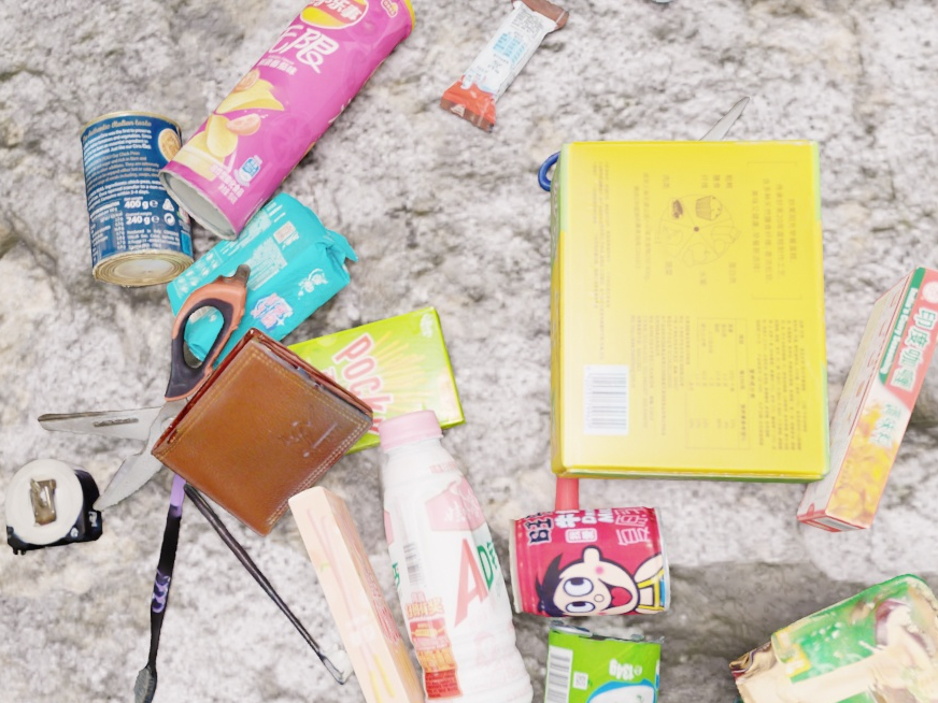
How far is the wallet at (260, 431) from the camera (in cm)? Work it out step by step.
Edge pixels: (318, 371), (210, 500)
Physical span ≈ 11.0 cm
Span in the image = √((318 - 210)² + (500 - 371)²) = 168 px
Focal length ≈ 990 px
Depth = focal length · physical span / span in the image = 990 · 11.0 / 168 = 64.8 cm
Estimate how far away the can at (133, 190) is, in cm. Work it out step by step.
Edge pixels: (128, 111), (143, 286)
Physical span ≈ 13.0 cm
Span in the image = √((143 - 128)² + (286 - 111)²) = 176 px
Depth = focal length · physical span / span in the image = 990 · 13.0 / 176 = 73.1 cm
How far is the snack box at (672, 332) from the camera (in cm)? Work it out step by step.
Edge pixels: (692, 140), (692, 477)
Physical span ≈ 21.3 cm
Span in the image = 477 - 140 = 337 px
Depth = focal length · physical span / span in the image = 990 · 21.3 / 337 = 62.6 cm
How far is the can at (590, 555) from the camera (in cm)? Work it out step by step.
Edge pixels: (511, 564), (667, 564)
Physical span ≈ 9.8 cm
Span in the image = 667 - 511 = 156 px
Depth = focal length · physical span / span in the image = 990 · 9.8 / 156 = 62.2 cm
